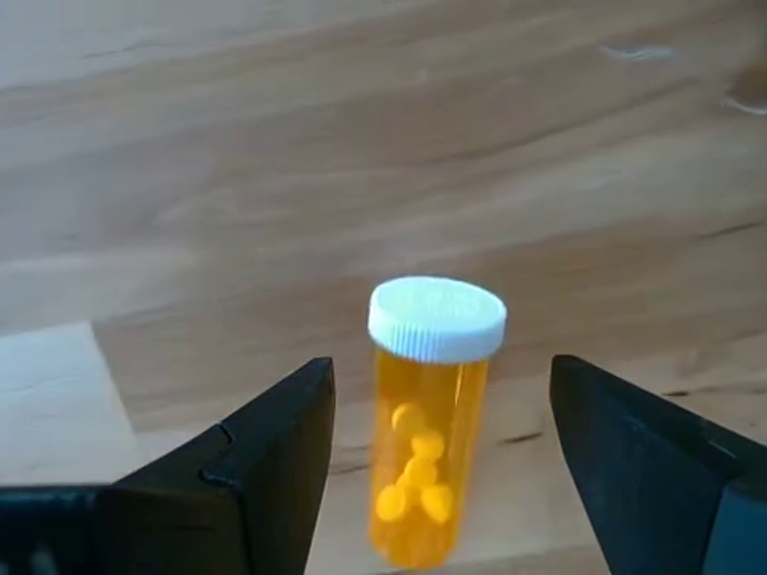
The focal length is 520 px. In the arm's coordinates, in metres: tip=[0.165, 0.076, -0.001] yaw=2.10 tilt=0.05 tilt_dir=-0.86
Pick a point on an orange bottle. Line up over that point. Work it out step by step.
Orange bottle: at (435, 325)
Where the gripper would land: (451, 370)
Gap right in the picture ≈ -0.003 m
Gap up in the picture ≈ 0.016 m
Picture right, in the arm's axes = (cos(yaw), sin(yaw)) = (cos(2.10), sin(2.10)) = (-0.505, 0.863)
Picture up, in the arm's axes = (-sin(yaw), cos(yaw)) = (-0.863, -0.505)
Move = gap right × picture right + gap up × picture up = -0.003 × (-0.505, 0.863) + 0.016 × (-0.863, -0.505) = (-0.012, -0.011) m
Target = tip + move = (0.165, 0.076) + (-0.012, -0.011) = (0.153, 0.065) m
Length of the move = √((-0.012)² + (-0.011)²) = 0.016 m
Lined up to begin with (within 0.02 m)? 0.016 < 0.02, so yes
